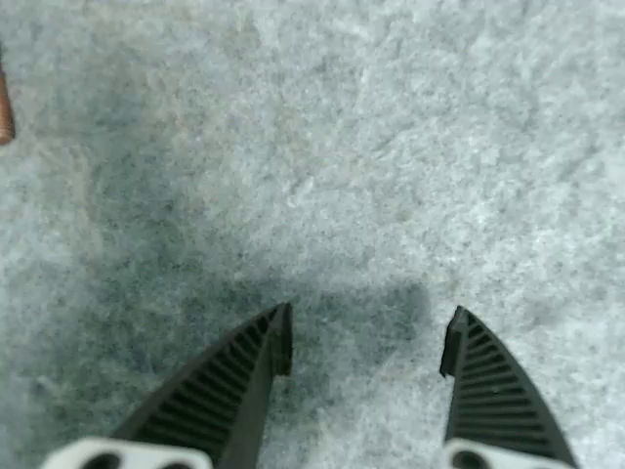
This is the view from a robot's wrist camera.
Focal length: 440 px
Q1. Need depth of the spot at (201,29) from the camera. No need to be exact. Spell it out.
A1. one hundred fifty-eight millimetres

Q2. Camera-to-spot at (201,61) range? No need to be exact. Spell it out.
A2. one hundred fifty-six millimetres

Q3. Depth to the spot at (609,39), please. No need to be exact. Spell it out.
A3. one hundred forty-six millimetres

